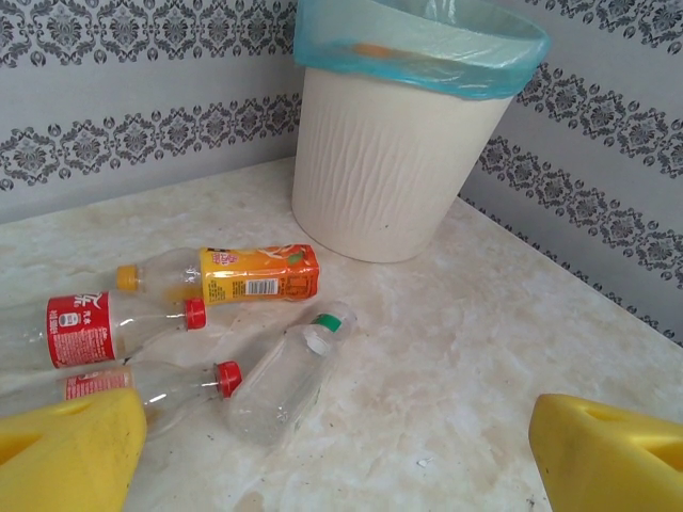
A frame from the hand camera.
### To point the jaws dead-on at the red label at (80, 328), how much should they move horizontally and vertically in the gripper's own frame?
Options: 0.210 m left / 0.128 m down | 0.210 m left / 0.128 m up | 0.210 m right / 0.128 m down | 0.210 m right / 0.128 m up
0.210 m left / 0.128 m down

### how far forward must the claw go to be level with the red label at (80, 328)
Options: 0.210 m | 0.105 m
0.210 m

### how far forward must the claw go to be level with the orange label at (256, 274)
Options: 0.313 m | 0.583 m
0.313 m

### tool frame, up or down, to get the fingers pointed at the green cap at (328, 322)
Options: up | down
down

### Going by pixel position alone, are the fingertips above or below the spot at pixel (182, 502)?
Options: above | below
above

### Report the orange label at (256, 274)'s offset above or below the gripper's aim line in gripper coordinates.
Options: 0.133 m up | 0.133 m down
0.133 m down

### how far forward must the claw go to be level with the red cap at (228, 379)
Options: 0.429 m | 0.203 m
0.203 m

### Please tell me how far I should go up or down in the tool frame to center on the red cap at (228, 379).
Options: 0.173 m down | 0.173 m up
0.173 m down

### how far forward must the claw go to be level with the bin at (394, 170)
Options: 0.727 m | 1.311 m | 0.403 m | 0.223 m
0.403 m

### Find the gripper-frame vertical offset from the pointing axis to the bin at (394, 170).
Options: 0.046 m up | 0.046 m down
0.046 m down

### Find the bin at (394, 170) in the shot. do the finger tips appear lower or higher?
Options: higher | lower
lower

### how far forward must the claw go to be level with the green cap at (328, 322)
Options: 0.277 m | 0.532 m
0.277 m

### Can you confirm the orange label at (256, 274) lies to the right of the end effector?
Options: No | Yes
No

